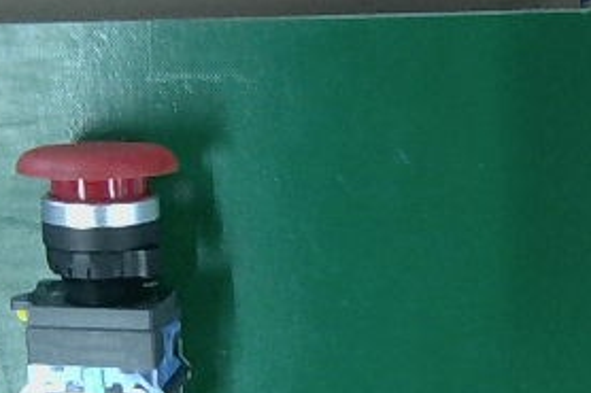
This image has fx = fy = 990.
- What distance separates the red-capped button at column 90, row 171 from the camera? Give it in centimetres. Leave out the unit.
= 24.9
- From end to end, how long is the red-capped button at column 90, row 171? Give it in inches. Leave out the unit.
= 1.6
